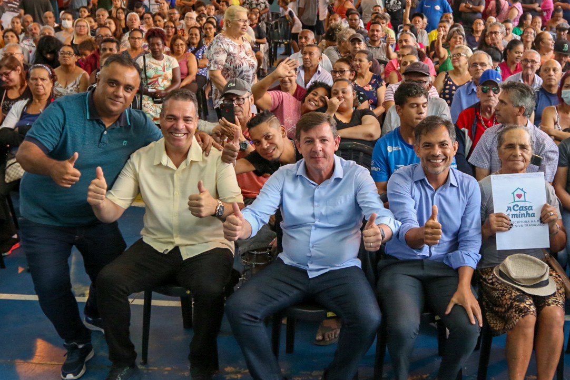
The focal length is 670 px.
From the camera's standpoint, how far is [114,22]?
402 inches

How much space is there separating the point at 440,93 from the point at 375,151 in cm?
218

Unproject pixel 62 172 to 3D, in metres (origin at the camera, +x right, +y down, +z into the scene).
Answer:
(-1.01, -0.08, 3.25)

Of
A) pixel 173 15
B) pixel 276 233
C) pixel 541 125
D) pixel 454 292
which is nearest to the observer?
pixel 454 292

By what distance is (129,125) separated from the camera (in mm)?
3540

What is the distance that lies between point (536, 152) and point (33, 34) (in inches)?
285

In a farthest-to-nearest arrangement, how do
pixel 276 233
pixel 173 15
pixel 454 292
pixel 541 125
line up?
pixel 173 15, pixel 541 125, pixel 276 233, pixel 454 292

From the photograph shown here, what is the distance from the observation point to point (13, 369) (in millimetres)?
3658

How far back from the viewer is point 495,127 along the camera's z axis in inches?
151

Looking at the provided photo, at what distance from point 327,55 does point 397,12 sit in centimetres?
513

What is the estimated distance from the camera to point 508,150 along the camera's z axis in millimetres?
3159

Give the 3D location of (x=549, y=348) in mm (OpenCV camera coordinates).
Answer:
(1203, 725, 2951)

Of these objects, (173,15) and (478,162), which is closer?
(478,162)

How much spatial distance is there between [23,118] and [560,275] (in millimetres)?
4167

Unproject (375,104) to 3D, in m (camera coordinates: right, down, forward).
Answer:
(0.71, -0.67, 5.16)

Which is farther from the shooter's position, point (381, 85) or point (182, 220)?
point (381, 85)

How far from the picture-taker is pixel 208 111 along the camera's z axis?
9.39 m

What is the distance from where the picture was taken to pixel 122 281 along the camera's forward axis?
130 inches

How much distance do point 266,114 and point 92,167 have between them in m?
0.95

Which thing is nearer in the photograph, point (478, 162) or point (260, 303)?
point (260, 303)

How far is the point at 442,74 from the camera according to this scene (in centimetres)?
577

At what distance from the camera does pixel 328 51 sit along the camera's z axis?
7242mm

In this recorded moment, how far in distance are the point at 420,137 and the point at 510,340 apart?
3.39 feet
